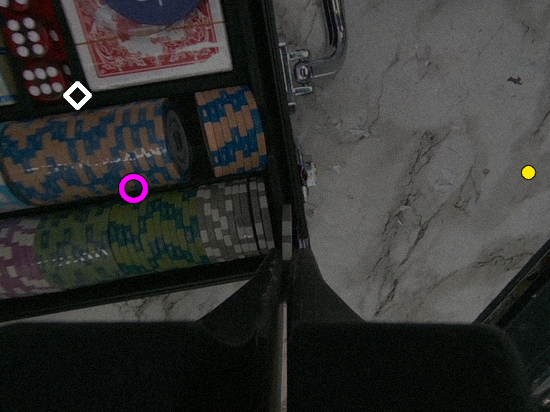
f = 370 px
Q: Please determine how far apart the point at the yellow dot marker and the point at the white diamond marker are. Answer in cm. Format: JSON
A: {"answer_cm": 25.0}
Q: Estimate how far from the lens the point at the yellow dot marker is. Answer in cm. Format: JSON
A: {"answer_cm": 21.5}
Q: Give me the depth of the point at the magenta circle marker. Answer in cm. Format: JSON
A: {"answer_cm": 17.6}
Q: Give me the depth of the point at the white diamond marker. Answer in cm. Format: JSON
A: {"answer_cm": 17.6}
